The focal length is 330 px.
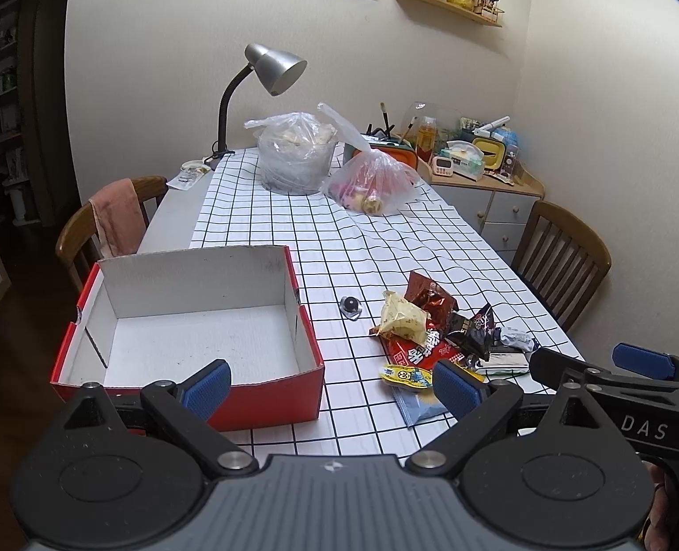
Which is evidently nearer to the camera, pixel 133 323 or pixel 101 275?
pixel 101 275

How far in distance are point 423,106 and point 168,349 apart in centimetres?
113.9

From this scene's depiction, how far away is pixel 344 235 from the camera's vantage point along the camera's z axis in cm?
69.2

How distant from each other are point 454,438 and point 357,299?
0.459 m

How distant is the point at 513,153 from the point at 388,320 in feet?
3.823

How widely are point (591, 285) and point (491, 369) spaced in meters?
0.807

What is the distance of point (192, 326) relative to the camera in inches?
17.25

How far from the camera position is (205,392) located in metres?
0.107

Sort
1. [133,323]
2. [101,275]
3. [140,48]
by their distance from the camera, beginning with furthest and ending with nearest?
[140,48]
[133,323]
[101,275]

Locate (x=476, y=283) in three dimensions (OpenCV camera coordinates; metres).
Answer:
(0.267, 0.015, 0.607)

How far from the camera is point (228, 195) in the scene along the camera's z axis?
0.799m

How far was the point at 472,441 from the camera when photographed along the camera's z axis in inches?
2.52

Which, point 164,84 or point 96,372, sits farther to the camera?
point 164,84

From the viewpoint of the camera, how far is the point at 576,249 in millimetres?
1003

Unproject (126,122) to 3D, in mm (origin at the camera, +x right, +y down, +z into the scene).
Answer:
(-751, -549, 897)

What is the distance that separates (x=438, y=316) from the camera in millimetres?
480

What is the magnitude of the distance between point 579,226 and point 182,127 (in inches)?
57.82

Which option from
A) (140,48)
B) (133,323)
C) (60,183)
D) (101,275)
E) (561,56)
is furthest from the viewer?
(60,183)

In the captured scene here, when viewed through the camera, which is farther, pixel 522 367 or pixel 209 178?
pixel 209 178

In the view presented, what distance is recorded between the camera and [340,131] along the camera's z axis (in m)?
0.687

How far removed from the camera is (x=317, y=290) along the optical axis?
0.543 meters

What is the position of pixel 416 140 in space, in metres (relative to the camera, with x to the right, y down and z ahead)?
(0.271, -0.471, 1.064)

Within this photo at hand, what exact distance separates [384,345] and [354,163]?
1.553 ft
